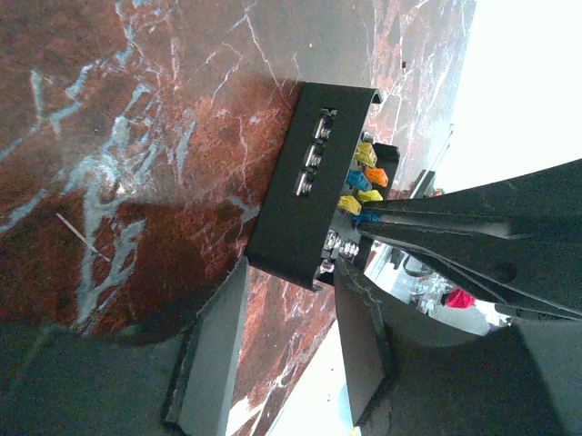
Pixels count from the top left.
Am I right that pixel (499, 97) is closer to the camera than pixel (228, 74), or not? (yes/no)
no
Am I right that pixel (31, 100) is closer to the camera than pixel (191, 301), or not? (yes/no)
yes
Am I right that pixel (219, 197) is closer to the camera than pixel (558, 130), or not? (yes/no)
yes
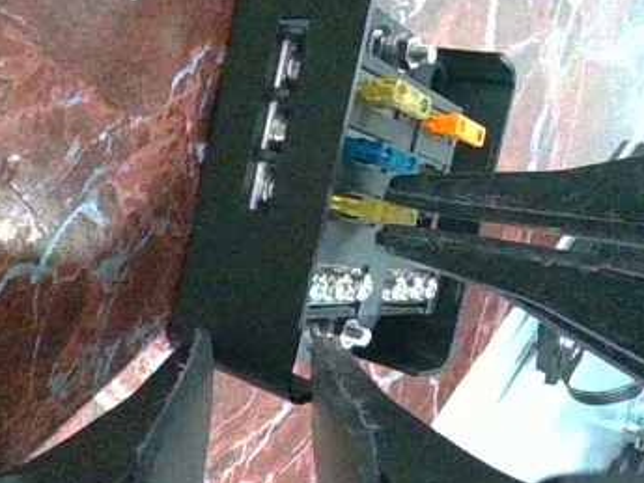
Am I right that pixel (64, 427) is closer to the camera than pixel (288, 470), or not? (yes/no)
yes
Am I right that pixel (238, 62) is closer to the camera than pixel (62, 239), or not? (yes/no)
no
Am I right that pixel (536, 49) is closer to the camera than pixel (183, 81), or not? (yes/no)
no
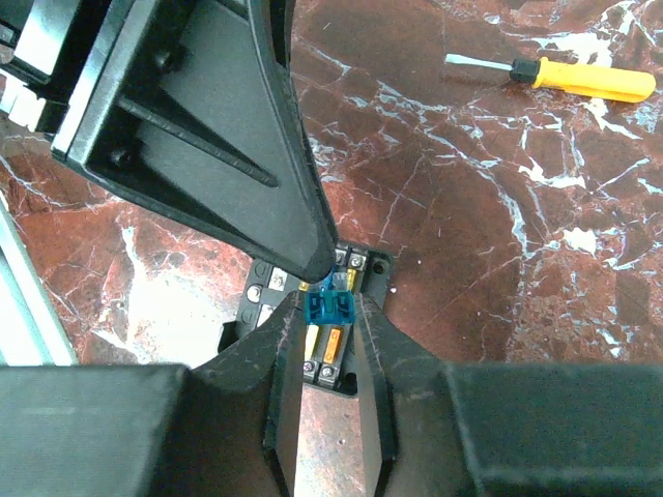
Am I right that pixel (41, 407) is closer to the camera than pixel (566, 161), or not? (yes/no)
yes
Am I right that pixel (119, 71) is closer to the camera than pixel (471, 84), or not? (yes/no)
yes
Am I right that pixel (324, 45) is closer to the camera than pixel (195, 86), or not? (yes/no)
no
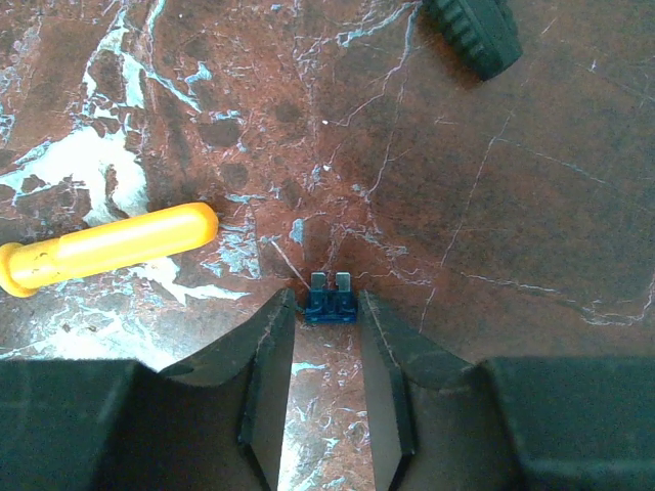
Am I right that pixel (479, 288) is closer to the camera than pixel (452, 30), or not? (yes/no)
no
